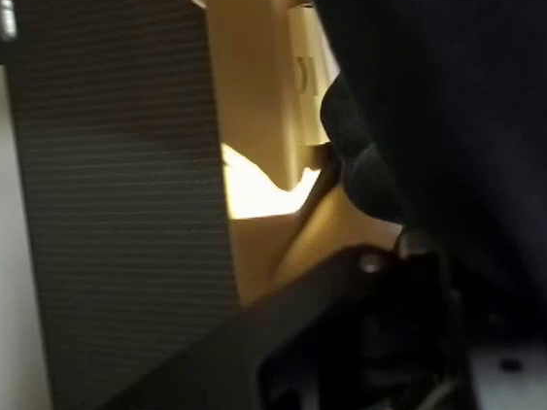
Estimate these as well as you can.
Q1. Pick the nearer of the spot at (16, 404) and the spot at (204, 213).
a. the spot at (16, 404) b. the spot at (204, 213)
A1. b

Q2. How far is the spot at (167, 77) from me, looking through this camera?
a. 1.22 m b. 1.74 m
A2. b

Q3. At what distance from the camera does the spot at (168, 225) appear?
a. 2.74 m b. 5.98 m c. 1.85 m d. 4.05 m
A3. c

Q4. Estimate how far from the lens the spot at (0, 351) is.
a. 0.69 m b. 2.08 m c. 1.20 m d. 3.61 m
A4. b

Q5. Please report the distance between the lens and the spot at (67, 90).
a. 3.78 m b. 1.92 m c. 14.69 m d. 7.45 m
A5. b

Q6. What distance separates the spot at (138, 141) from the camera?
a. 1.05 m b. 3.20 m c. 1.83 m
A6. c

Q7. how far apart the spot at (167, 77) and the spot at (204, 213)
a. 0.17 m b. 0.34 m c. 1.45 m d. 0.70 m
A7. b

